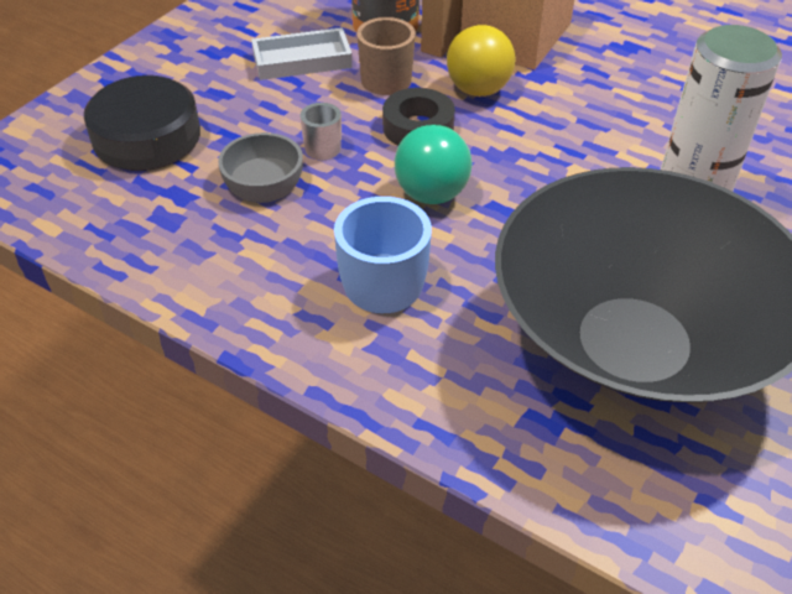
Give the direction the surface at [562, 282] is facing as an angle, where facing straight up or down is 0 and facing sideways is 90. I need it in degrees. 46
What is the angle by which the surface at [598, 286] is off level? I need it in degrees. 44
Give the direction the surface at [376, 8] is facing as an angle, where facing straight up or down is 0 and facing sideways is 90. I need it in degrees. 90
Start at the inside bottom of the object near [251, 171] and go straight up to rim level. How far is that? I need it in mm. 19
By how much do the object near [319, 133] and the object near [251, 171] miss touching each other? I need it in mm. 12
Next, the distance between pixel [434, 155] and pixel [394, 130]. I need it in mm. 91
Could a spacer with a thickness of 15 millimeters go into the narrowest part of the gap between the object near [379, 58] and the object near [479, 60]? yes
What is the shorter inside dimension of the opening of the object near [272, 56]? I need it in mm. 35
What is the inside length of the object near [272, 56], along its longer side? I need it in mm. 74
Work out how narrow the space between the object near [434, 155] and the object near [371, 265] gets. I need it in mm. 40
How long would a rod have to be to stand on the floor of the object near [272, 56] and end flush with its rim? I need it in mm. 11
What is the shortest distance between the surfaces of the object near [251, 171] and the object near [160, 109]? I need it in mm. 35
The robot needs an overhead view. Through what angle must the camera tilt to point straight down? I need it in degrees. 43
